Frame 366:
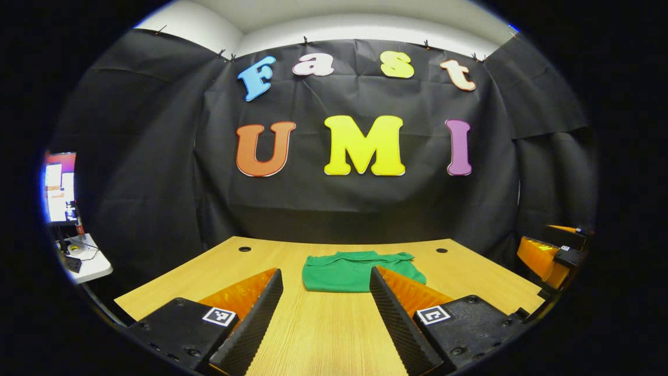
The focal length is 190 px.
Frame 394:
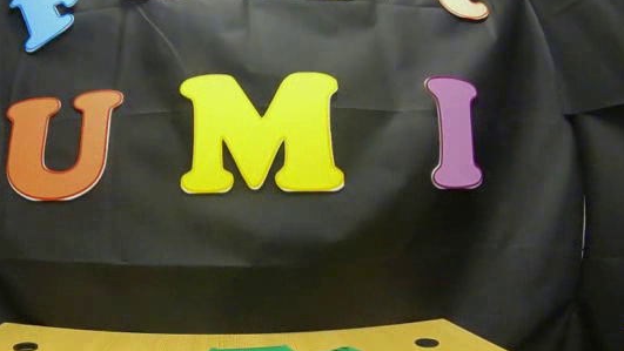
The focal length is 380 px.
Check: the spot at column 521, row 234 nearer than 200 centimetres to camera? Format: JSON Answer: {"result": true}
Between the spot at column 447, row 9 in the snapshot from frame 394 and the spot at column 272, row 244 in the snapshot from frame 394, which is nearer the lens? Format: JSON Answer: {"result": "spot at column 272, row 244 in the snapshot from frame 394"}
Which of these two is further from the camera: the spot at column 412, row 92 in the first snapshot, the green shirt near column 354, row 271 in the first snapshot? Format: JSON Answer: {"result": "spot at column 412, row 92 in the first snapshot"}
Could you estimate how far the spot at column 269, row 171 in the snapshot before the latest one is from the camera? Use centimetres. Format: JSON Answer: {"result_cm": 78.9}
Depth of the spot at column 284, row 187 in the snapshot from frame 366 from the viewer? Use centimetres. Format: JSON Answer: {"result_cm": 77.8}
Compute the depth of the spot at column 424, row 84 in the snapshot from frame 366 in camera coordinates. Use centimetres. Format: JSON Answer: {"result_cm": 72.1}
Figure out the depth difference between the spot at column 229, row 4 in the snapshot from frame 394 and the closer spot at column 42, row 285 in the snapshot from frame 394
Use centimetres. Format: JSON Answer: {"result_cm": 22.4}
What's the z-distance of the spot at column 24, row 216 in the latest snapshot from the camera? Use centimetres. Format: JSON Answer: {"result_cm": 64.3}
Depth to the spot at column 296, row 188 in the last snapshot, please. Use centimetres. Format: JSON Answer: {"result_cm": 75.8}
